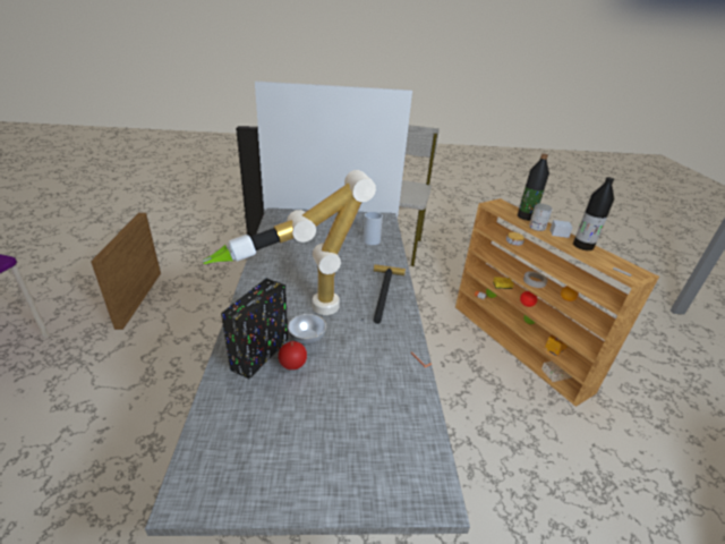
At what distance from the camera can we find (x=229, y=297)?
248.6 centimetres

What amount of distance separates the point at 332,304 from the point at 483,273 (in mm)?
1346

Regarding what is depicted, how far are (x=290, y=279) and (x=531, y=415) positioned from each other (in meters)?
1.29

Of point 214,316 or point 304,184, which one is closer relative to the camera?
point 304,184

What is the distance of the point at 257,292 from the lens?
101.7cm

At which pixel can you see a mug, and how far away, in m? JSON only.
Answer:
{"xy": [372, 228], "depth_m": 1.595}

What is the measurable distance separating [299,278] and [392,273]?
32.2 centimetres

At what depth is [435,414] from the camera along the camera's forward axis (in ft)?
3.19

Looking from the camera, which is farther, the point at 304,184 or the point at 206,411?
the point at 304,184

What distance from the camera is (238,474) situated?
824 mm

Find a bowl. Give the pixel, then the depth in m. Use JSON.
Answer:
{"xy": [307, 328], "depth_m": 1.191}

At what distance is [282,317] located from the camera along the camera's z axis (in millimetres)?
1089

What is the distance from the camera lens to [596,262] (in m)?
1.71

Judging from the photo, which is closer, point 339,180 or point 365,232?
point 365,232

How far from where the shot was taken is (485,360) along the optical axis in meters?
2.17

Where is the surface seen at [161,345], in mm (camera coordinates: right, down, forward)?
(-1026, 373, 2122)

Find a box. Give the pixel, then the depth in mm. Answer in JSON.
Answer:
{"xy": [255, 326], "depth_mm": 982}

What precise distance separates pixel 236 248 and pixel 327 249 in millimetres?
246

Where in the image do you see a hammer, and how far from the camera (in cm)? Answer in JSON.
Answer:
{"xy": [384, 288], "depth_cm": 134.7}

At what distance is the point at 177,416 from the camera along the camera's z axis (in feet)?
5.82

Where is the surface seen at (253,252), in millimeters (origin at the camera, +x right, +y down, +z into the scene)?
(-283, -51, 1076)
